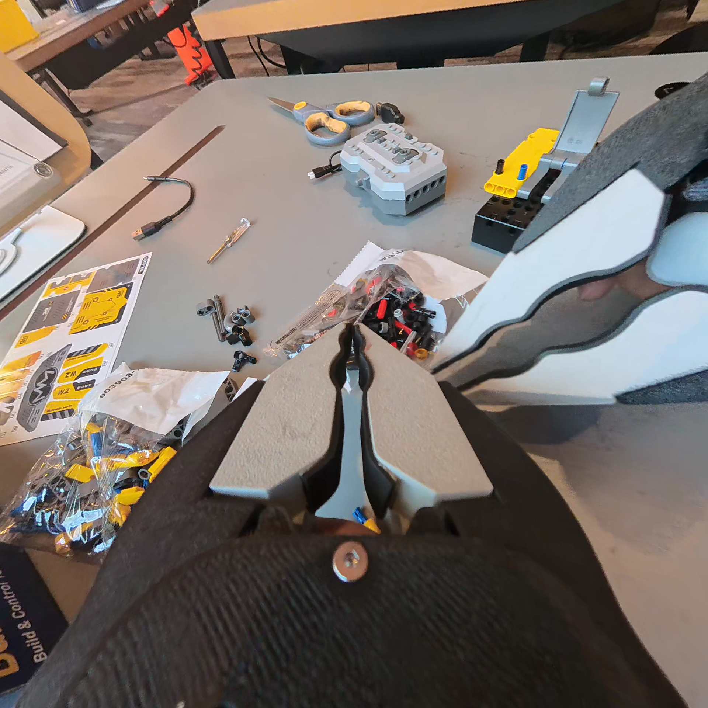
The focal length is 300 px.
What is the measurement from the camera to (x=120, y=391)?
18.7 cm

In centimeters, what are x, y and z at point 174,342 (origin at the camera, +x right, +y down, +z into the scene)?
(-14.7, -1.0, 24.3)

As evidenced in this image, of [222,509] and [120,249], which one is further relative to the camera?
[120,249]

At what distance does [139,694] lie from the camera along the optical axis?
3.8 cm

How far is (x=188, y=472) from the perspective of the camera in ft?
0.223

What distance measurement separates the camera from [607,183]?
0.100 meters

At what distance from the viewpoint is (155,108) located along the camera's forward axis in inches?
103.70

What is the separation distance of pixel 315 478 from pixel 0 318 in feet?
1.461

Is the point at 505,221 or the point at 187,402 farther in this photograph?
the point at 505,221

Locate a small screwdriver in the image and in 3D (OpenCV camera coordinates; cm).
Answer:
[229, 239], at (-12.1, -11.2, 29.0)

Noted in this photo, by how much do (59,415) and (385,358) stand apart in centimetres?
27.3

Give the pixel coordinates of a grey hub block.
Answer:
[394, 168]

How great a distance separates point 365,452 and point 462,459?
0.077 feet

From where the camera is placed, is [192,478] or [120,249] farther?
[120,249]

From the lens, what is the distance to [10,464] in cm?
21.6

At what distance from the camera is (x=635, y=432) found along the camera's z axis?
0.146m

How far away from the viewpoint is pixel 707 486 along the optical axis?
13.1cm

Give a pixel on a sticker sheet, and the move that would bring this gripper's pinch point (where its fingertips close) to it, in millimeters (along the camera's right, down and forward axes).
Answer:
(69,337), offset (-263, -1, 122)

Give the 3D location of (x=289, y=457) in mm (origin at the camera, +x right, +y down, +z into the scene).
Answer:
(-15, 25, 71)

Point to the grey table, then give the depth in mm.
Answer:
[291, 229], 286 mm

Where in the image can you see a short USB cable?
[153, 228]
